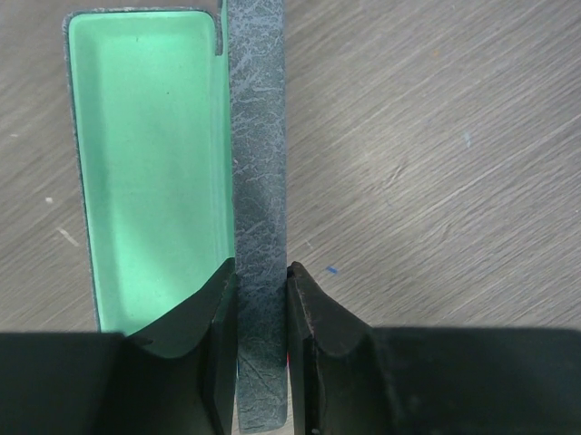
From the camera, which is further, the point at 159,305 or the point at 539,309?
the point at 539,309

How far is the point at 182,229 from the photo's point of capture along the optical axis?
0.192 m

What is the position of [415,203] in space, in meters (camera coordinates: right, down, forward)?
(0.077, -0.009, 0.247)

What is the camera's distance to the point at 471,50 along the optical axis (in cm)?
23.1

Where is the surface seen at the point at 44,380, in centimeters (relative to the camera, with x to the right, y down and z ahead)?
(-2.0, 1.3, 3.1)

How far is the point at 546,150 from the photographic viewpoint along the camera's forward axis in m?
0.247

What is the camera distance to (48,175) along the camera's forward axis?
226 millimetres

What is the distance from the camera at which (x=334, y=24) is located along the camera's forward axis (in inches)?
8.72

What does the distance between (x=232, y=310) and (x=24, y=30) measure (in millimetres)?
212

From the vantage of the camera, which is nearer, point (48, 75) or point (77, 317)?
point (48, 75)

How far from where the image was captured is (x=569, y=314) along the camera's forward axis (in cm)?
27.3

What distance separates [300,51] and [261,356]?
0.171 meters

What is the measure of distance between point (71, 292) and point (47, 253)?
1.13 inches

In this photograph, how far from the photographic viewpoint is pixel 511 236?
0.845 feet

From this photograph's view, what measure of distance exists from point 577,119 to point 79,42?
0.276m

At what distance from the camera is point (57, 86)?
216mm

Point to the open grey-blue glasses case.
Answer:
[258, 145]
